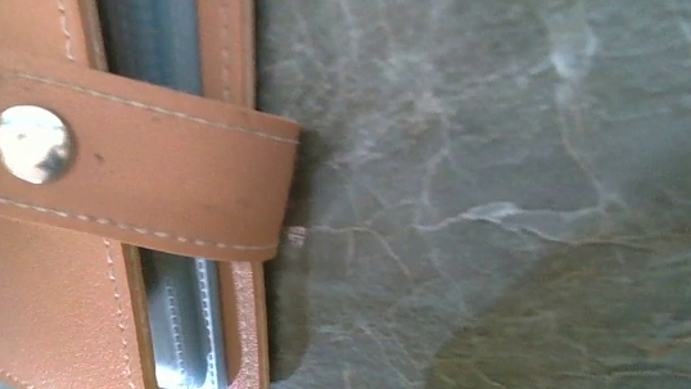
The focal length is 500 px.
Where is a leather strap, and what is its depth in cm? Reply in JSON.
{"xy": [176, 172], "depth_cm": 7.0}
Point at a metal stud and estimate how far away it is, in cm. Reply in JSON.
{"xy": [36, 146], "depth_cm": 6.6}
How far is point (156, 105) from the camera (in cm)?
6.7
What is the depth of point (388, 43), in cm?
6.9
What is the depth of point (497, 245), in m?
0.073
